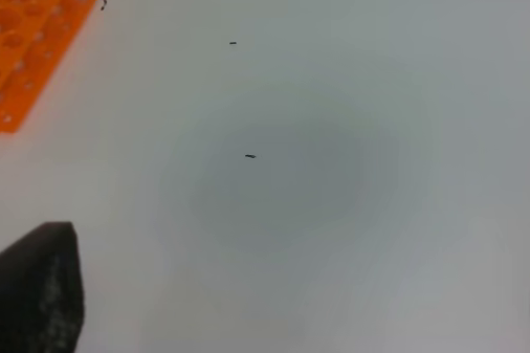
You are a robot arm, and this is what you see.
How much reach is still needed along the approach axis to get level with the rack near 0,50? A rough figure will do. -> Around 13 inches
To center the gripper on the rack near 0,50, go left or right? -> Left
